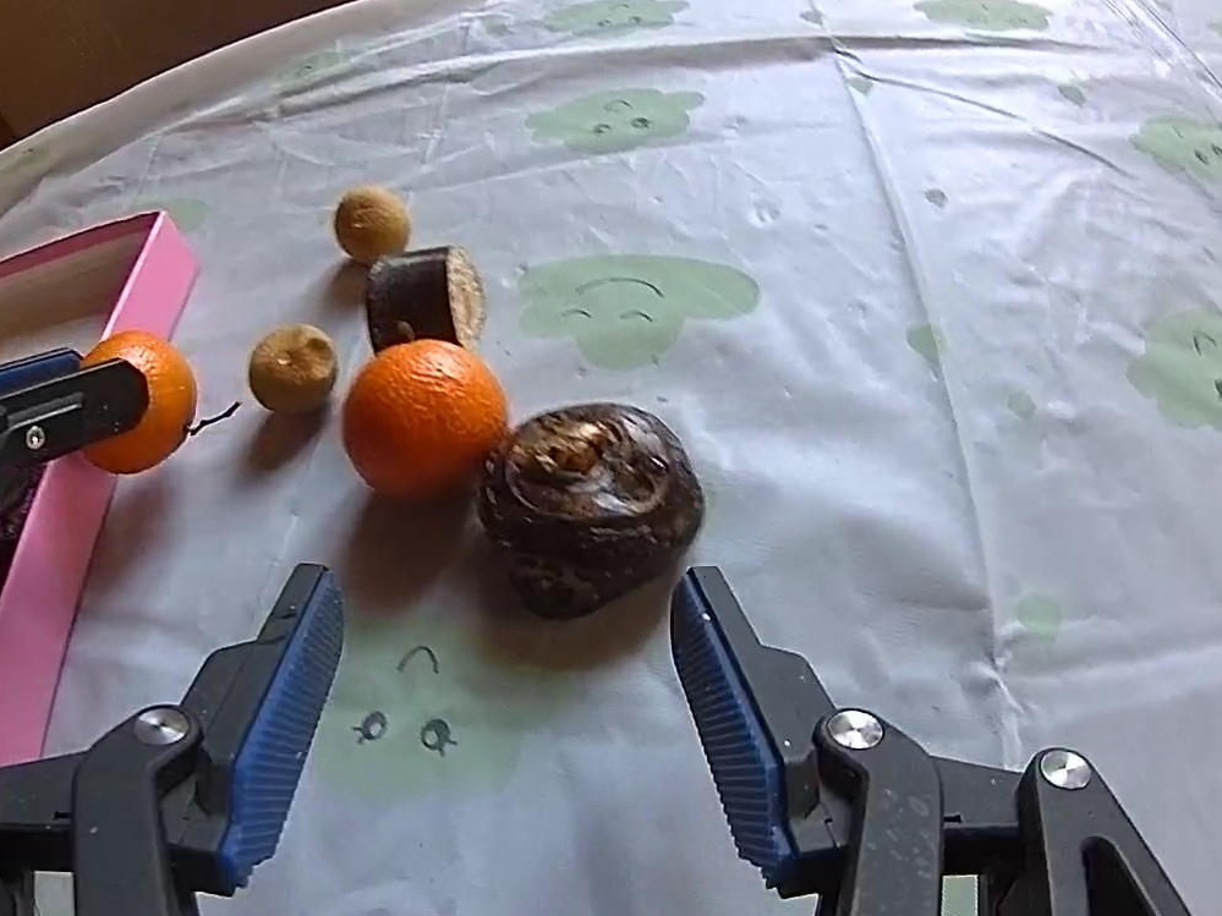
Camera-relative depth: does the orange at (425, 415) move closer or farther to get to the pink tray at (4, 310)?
farther
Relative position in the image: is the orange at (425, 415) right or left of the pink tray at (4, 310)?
right
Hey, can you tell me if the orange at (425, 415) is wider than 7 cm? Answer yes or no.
no
